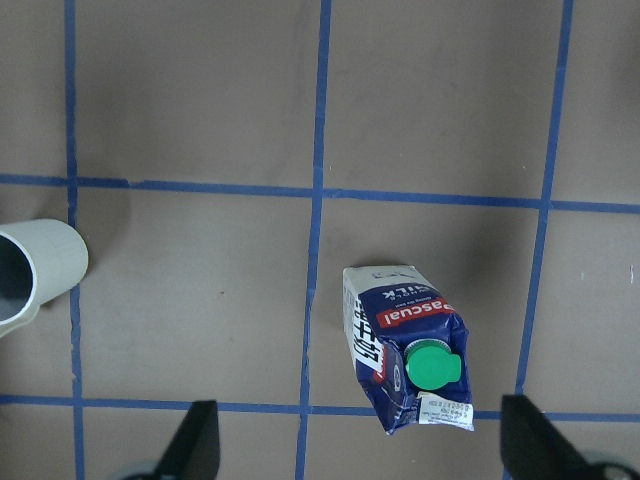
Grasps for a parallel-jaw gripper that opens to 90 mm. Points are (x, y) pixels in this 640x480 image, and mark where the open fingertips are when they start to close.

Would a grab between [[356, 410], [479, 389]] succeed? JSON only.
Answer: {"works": true}

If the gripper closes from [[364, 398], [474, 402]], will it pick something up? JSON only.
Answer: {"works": true}

